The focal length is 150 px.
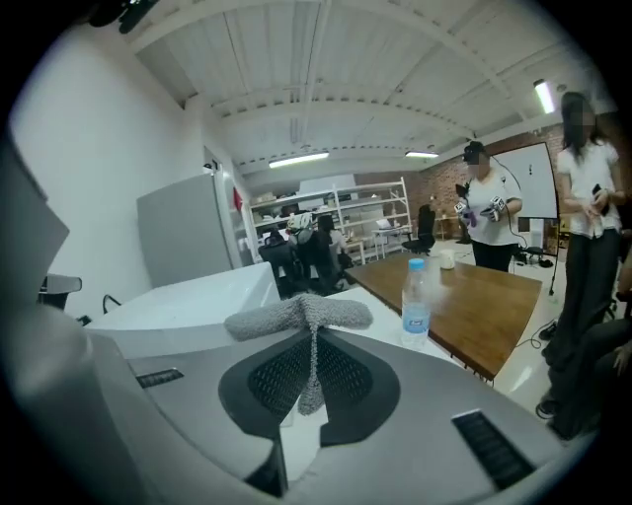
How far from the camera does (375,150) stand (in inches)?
146.20

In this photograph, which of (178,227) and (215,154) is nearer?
(178,227)

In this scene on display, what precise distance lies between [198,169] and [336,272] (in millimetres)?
1931

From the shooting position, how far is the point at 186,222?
2.156 feet

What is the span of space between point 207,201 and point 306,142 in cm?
326.8

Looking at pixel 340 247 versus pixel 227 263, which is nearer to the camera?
pixel 227 263

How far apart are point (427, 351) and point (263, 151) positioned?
402.4 centimetres

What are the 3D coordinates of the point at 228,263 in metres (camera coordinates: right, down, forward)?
(-0.467, 0.070, 0.747)

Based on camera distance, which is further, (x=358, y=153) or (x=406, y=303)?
(x=358, y=153)

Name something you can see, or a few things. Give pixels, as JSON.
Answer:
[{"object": "grey cloth", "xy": [299, 317]}, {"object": "water bottle", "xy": [416, 295]}]

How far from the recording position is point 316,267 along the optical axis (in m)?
1.850

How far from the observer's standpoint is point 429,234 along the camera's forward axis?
2.532 metres

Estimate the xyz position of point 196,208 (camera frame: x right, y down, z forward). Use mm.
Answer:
(-641, -230, 669)

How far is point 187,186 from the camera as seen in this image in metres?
0.639

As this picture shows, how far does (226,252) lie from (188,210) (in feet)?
1.065

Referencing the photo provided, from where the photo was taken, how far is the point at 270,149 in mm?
2994

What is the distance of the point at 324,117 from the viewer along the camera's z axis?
7.206 feet

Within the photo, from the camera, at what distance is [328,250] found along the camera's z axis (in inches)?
70.06
